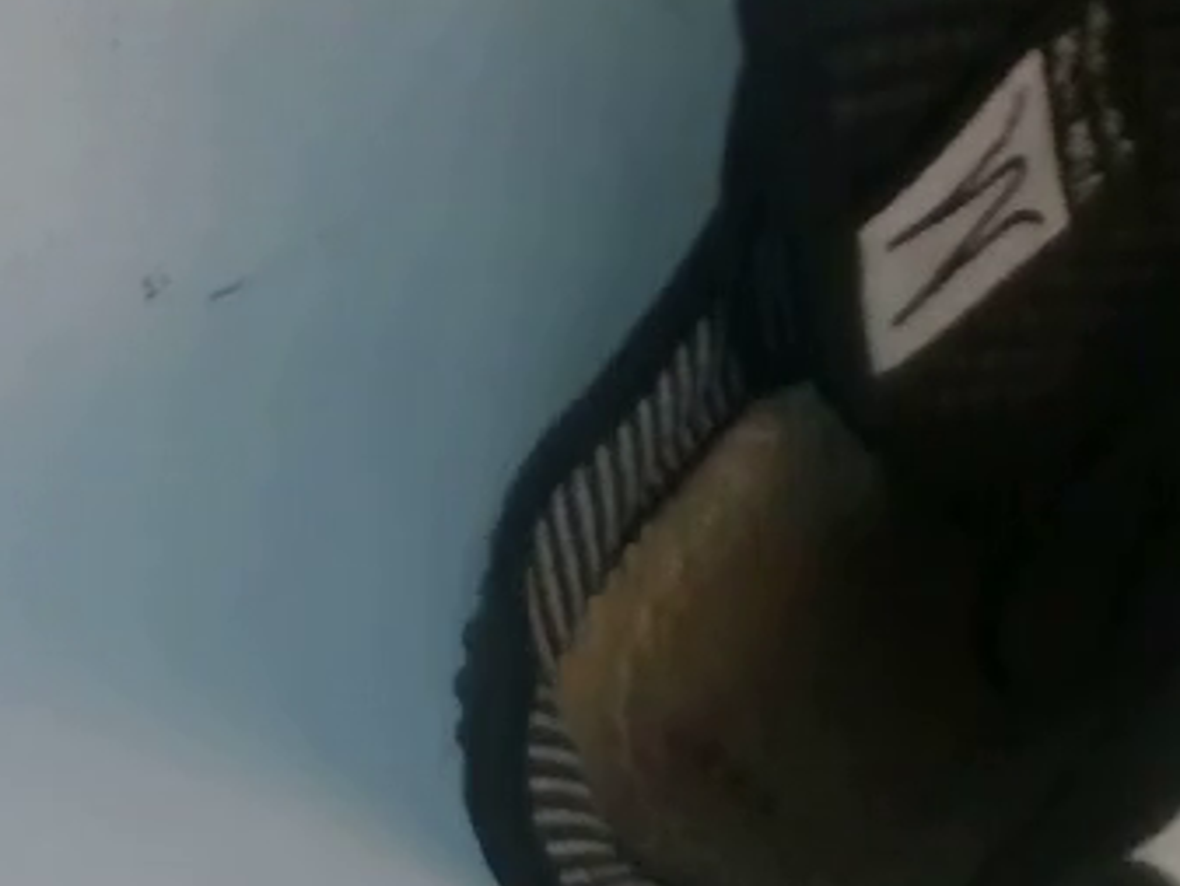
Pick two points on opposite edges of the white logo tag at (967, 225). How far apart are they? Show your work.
Actual span: about 2.9 cm
Endpoints: (865, 333), (1056, 132)
Span in the image = sqrt((1056 - 865)^2 + (333 - 132)^2) = 277 px
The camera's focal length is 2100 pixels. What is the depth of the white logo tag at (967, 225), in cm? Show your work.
Distance from the camera = focal length * actual span / span in the image = 2100 * 2.9 / 277 = 22.0 cm
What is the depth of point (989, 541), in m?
0.262
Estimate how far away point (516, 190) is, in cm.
30.4
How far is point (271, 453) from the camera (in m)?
0.311
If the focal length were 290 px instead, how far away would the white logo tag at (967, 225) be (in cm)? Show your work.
Distance from the camera = focal length * actual span / span in the image = 290 * 2.9 / 277 = 3.0 cm
